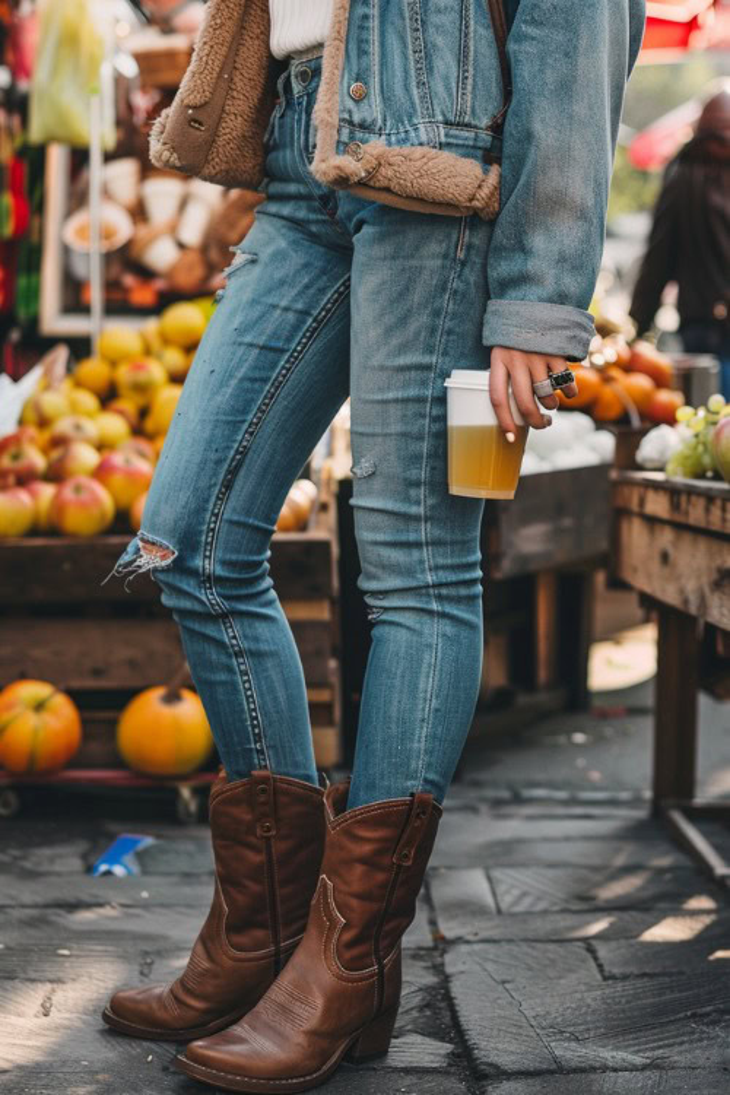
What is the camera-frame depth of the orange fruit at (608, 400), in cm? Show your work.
Edges: (608, 382), (608, 423)
True size across the view ≈ 14.3 cm
Size in the image = 423 - 382 = 41 px
Focal length ≈ 1320 px
Depth = focal length × true size / size in the image = 1320 × 14.3 / 41 = 460.4 cm
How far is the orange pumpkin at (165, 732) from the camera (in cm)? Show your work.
Edges: (116, 732), (211, 732)
True size across the view ≈ 23.2 cm
Size in the image = 211 - 116 = 95 px
Depth = focal length × true size / size in the image = 1320 × 23.2 / 95 = 322.4 cm
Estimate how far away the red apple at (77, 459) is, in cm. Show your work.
Edges: (48, 461), (98, 461)
True size across the view ≈ 14.1 cm
Size in the image = 98 - 48 = 50 px
Depth = focal length × true size / size in the image = 1320 × 14.1 / 50 = 372.2 cm
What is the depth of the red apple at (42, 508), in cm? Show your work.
Edges: (42, 480), (42, 531)
True size across the view ≈ 13.5 cm
Size in the image = 531 - 480 = 51 px
Depth = focal length × true size / size in the image = 1320 × 13.5 / 51 = 349.4 cm
